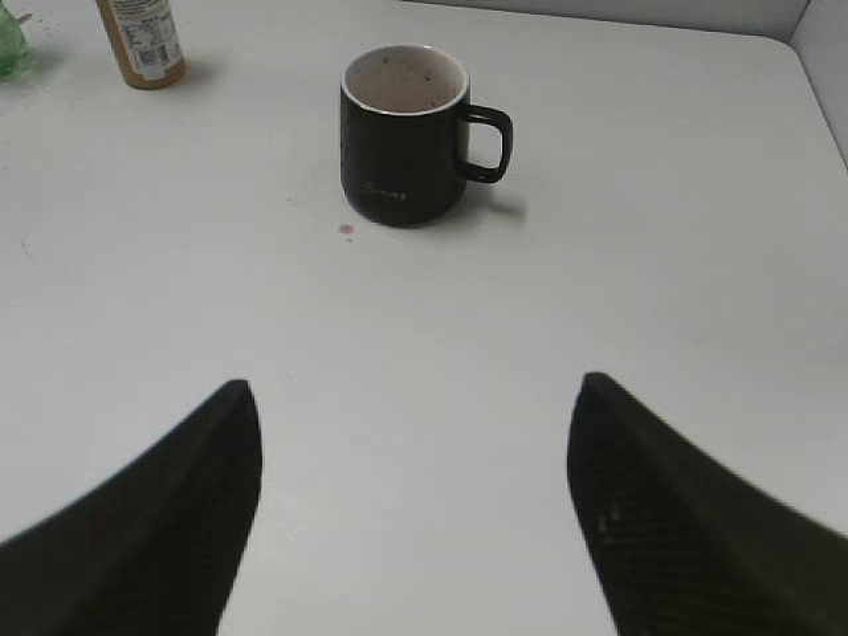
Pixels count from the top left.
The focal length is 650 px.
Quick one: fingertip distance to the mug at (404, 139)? 292 millimeters away.
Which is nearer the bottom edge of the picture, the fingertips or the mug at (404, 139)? The fingertips are nearer the bottom of the picture than the mug at (404, 139).
